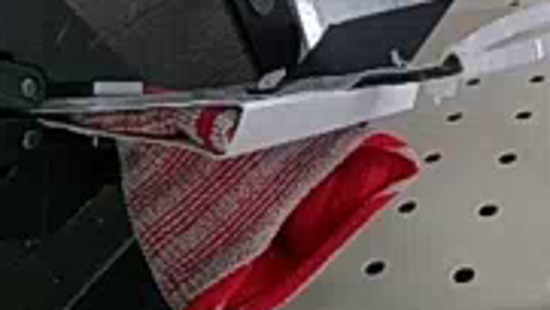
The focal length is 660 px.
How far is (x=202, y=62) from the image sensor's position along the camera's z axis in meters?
0.624

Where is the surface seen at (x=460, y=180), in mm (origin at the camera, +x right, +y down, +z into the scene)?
(65, 9, 227)

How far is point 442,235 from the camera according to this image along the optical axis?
20.7cm

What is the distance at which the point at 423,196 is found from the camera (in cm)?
22.8

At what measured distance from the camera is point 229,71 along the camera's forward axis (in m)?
0.650

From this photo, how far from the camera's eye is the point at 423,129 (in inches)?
10.40

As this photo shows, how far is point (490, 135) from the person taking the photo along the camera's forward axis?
0.799ft

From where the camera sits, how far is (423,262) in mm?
199

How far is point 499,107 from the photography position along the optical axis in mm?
258

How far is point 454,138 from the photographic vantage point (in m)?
0.251

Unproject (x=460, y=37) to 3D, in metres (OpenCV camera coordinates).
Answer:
(0.095, -0.060, 0.327)

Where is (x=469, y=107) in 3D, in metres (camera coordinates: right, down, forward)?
(0.081, -0.019, 0.266)

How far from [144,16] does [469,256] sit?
1.441ft
